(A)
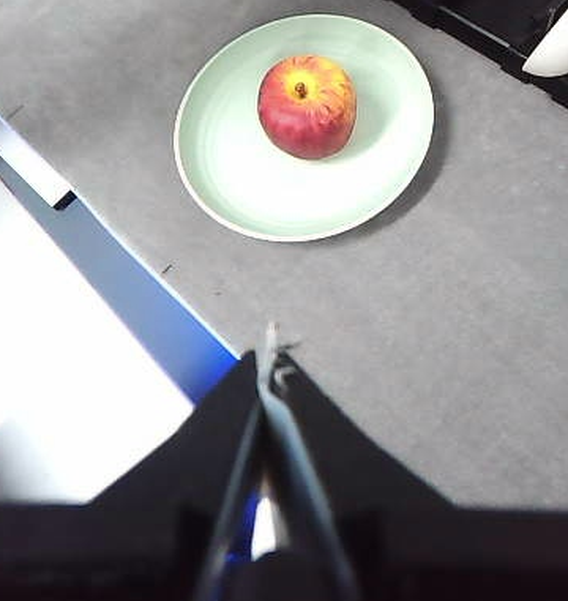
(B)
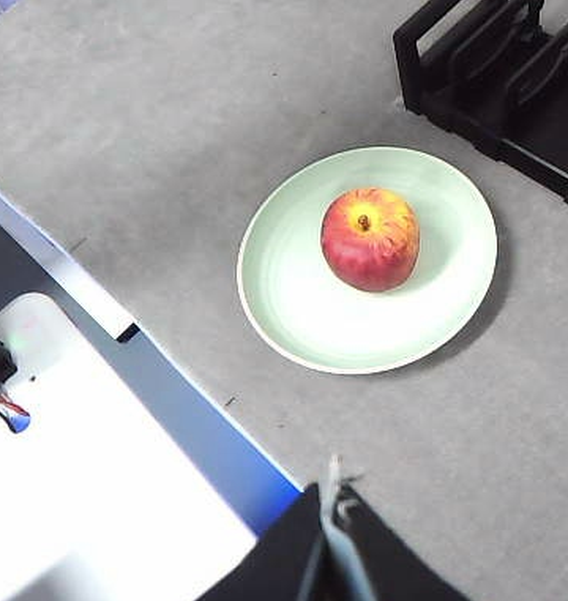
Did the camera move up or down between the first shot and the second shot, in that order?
up

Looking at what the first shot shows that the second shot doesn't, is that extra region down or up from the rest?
down

